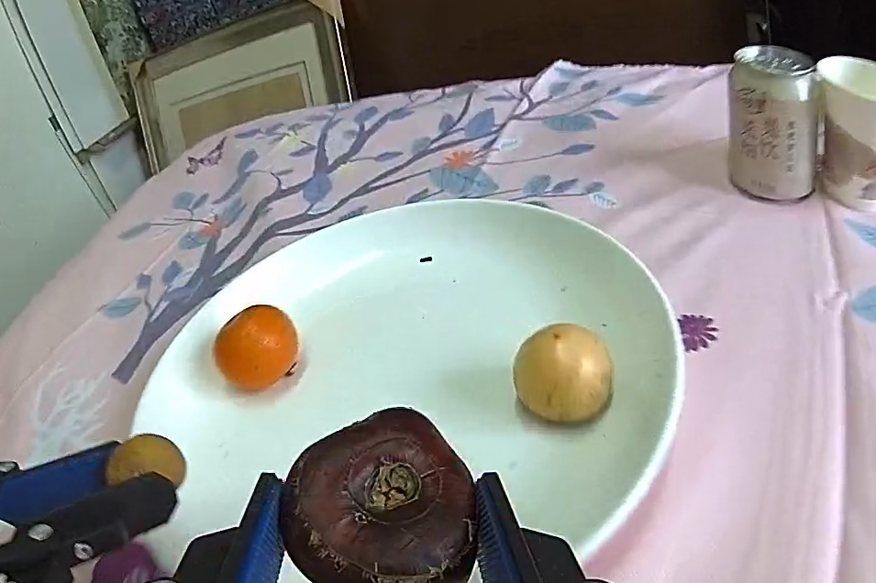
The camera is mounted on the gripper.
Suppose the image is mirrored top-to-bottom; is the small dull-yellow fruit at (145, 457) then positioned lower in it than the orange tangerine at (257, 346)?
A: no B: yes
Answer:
A
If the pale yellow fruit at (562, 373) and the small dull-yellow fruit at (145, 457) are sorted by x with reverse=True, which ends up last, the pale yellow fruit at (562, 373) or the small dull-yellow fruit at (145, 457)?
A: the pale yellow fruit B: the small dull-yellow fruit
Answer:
B
